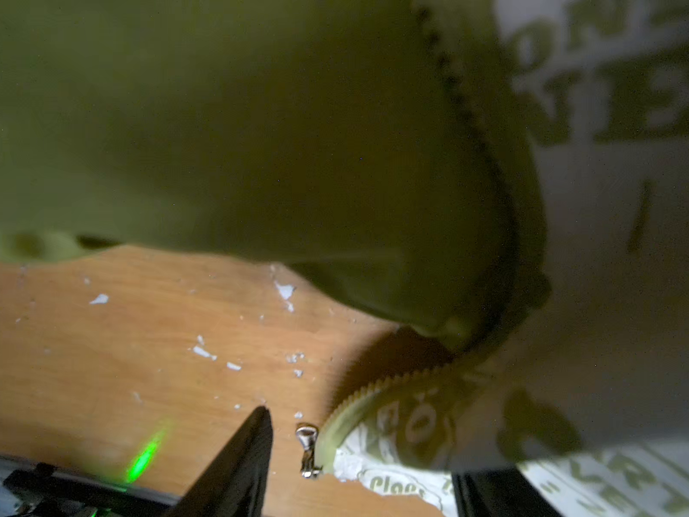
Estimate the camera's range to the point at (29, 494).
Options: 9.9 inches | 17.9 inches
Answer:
9.9 inches
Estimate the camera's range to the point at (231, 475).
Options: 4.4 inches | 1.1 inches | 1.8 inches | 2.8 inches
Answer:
2.8 inches
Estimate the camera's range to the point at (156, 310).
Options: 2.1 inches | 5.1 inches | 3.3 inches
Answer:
5.1 inches
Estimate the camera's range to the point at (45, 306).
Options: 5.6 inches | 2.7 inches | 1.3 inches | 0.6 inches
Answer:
5.6 inches
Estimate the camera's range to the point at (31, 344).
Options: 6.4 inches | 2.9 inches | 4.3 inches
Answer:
6.4 inches
